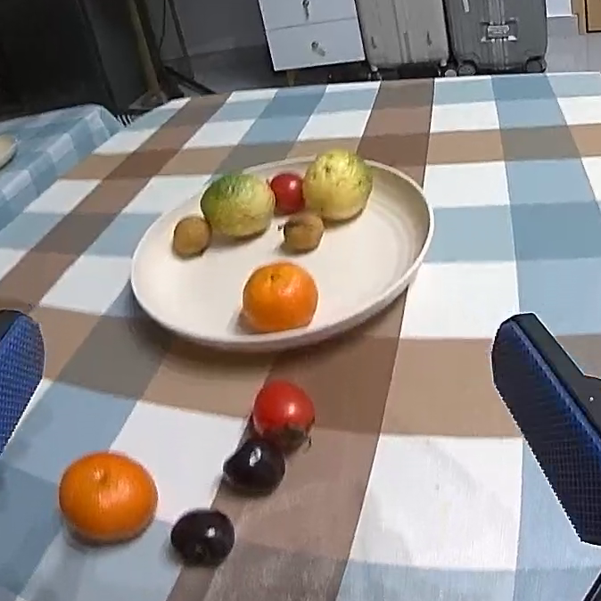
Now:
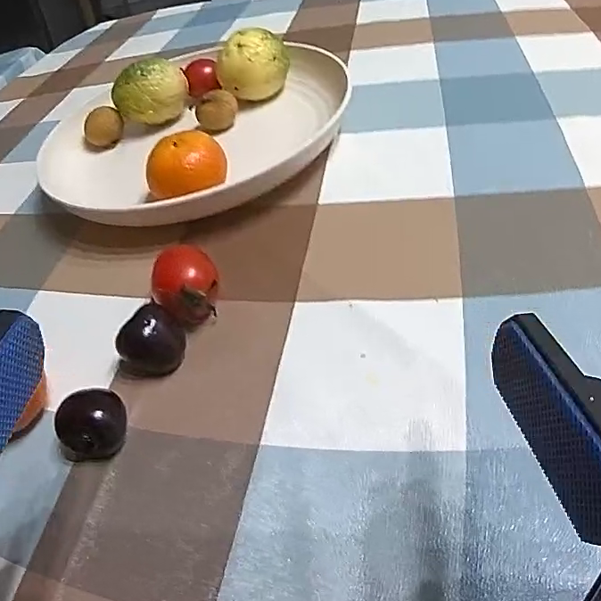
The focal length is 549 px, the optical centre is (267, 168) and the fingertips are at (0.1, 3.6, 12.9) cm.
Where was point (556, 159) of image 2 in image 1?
out of view
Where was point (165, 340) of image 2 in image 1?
[268, 468]
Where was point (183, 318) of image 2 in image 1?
[282, 447]
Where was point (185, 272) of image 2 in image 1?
[287, 409]
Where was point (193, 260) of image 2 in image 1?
[293, 398]
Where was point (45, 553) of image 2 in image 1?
out of view
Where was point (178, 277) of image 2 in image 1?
[281, 414]
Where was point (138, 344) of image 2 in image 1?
[244, 472]
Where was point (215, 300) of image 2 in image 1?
[310, 430]
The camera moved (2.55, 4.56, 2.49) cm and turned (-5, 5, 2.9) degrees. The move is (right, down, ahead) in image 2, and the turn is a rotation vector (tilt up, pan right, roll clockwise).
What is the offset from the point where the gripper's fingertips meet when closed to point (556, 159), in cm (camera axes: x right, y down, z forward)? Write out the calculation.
In image 1: out of view, so can't triangulate
Depth by eye ≈ 24.9 cm
Right of the camera ≈ 14.6 cm
Down from the camera ≈ -0.5 cm
From the fingertips = (right, down, depth) - fingertips = (14.6, -0.5, 24.9) - (0.1, 3.6, 12.9) = (14.5, -4.1, 12.0) cm
Would the fingertips close on that exact spot? no
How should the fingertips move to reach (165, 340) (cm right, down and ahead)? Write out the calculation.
In image 1: (268, 468)
Lens distortion: too large to triangulate
Depth by eye ≈ 19.0 cm
Right of the camera ≈ -3.7 cm
Down from the camera ≈ 6.2 cm
From the fingertips = (right, down, depth) - fingertips = (-3.7, 6.2, 19.0) - (0.1, 3.6, 12.9) = (-3.8, 2.6, 6.1) cm
Would the fingertips close on that exact spot? no
